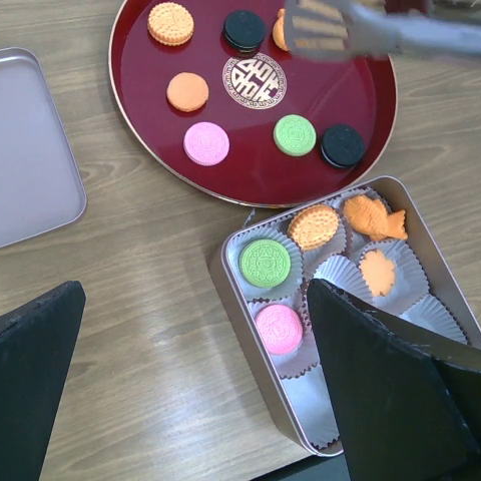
Question: If the orange cookie at (171,24) and the green cookie at (294,132) exchange spots in this image, where does the green cookie at (294,132) sit relative to the orange cookie at (171,24), right or left?
Answer: left

Question: If a robot asked for the leftmost of the green cookie at (294,132) and the pink cookie at (205,139) picked the green cookie at (294,132), did it make a mistake?
Answer: yes

Question: After turning the picture upside down, would the green cookie at (294,132) end up nearer the bottom edge than the orange cookie at (171,24)?
Answer: no

Question: In a top-to-bottom list of what's in the photo, would the orange cookie at (171,24) be placed after the pink cookie at (205,139)?
Answer: no

